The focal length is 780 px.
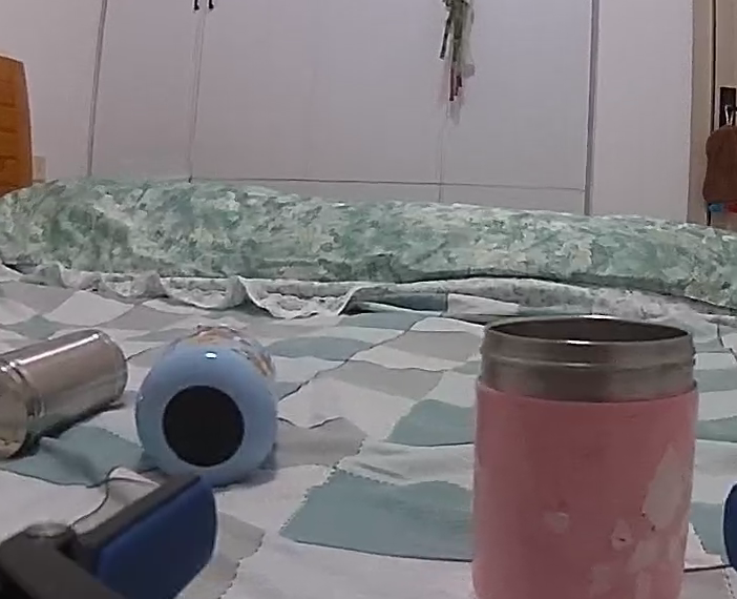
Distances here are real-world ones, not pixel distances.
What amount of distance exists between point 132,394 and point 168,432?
207 millimetres

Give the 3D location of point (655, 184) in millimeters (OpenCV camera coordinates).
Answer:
(846, -344, 2195)

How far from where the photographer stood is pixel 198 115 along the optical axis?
8.430 feet

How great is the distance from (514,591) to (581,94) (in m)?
2.18

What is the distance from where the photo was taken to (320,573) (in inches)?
12.08

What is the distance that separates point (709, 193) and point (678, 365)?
2.10m

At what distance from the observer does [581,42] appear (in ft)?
7.27

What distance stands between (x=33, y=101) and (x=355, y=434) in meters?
2.28

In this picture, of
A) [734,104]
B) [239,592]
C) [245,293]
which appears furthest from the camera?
[734,104]

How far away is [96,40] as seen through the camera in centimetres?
264.9

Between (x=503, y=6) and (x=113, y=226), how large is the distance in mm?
1455

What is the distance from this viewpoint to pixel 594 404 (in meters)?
0.24

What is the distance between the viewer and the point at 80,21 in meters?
2.55

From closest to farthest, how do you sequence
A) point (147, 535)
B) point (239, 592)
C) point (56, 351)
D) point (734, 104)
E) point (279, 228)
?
point (147, 535) < point (239, 592) < point (56, 351) < point (279, 228) < point (734, 104)

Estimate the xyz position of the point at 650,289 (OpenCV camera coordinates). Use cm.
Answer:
(40.1, -1.4, 106.8)

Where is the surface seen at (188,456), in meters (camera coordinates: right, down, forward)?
(-0.102, 0.087, 0.425)

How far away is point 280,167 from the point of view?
250.2 centimetres

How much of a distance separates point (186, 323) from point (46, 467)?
0.59 m

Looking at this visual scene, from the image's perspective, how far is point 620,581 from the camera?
0.24 m

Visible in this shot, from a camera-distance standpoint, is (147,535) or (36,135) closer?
(147,535)

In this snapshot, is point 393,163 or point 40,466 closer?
point 40,466

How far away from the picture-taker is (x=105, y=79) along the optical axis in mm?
2667

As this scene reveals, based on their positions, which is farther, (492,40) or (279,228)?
(492,40)
